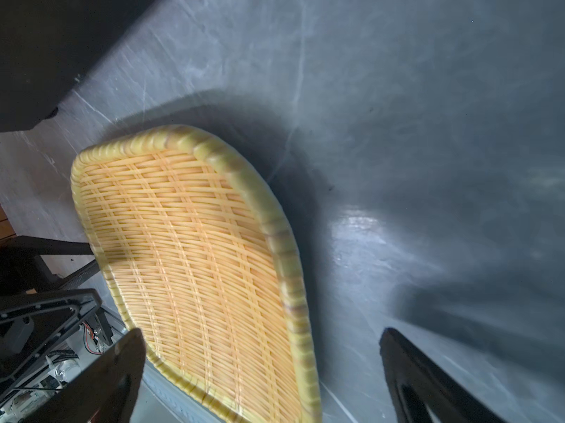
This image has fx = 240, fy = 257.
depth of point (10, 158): 0.306 m
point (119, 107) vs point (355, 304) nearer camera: point (355, 304)
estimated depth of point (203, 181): 0.118 m
